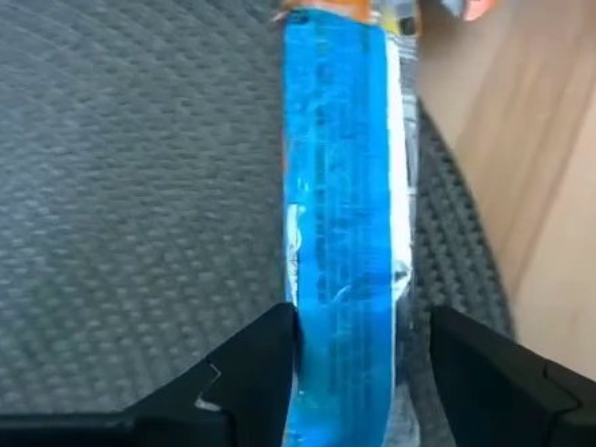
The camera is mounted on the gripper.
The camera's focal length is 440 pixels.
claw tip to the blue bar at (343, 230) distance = 1.0 inches
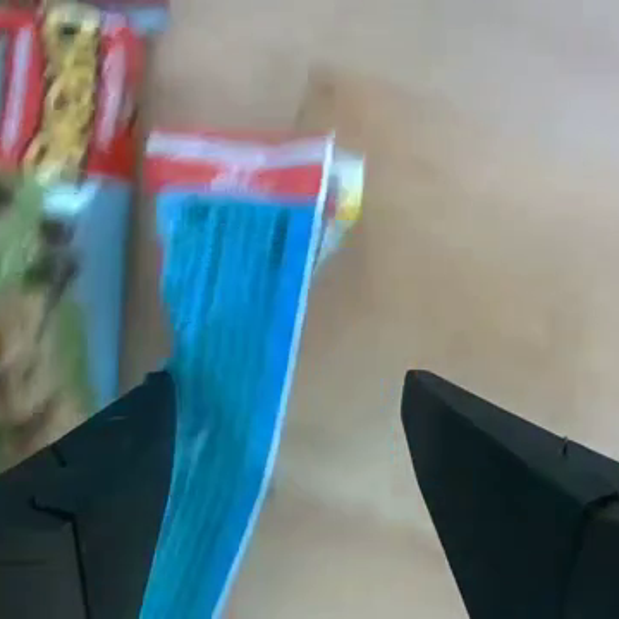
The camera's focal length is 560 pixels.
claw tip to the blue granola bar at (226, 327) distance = 0.8 inches
